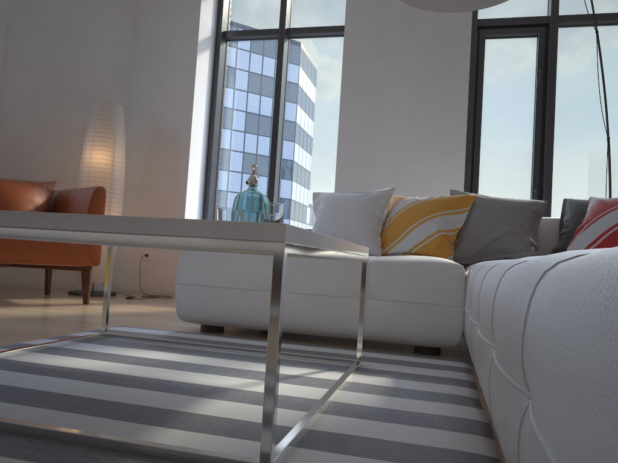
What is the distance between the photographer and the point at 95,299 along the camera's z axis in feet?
12.8

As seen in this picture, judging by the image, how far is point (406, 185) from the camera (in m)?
4.17

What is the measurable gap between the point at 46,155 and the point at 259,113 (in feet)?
6.14

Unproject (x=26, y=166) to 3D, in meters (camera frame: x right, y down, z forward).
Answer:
(-2.32, -0.54, 4.40)

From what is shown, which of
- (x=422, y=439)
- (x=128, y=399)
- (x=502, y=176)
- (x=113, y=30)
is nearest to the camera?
(x=422, y=439)

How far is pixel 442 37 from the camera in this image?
4.19m

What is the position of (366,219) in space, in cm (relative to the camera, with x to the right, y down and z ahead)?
(32, -7, 303)

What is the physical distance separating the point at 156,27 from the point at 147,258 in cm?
208

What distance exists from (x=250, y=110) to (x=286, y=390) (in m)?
3.90

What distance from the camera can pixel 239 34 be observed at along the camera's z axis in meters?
5.04

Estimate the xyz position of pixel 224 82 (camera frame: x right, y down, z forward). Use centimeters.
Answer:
(-81, -143, 512)

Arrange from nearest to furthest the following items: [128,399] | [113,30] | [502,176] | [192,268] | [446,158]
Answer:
[128,399], [192,268], [446,158], [502,176], [113,30]

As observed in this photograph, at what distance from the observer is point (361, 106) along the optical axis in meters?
4.30

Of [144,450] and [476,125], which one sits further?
[476,125]

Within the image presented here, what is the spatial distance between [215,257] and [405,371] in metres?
1.09

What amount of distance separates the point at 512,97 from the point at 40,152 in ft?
13.0

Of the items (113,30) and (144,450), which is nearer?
(144,450)

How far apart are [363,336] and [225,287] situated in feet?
2.67

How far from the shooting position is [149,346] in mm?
2073

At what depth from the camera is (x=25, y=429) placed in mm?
1034

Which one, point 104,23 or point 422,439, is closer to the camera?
point 422,439

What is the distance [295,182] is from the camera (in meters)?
4.88

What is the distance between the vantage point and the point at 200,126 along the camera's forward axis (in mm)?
4812
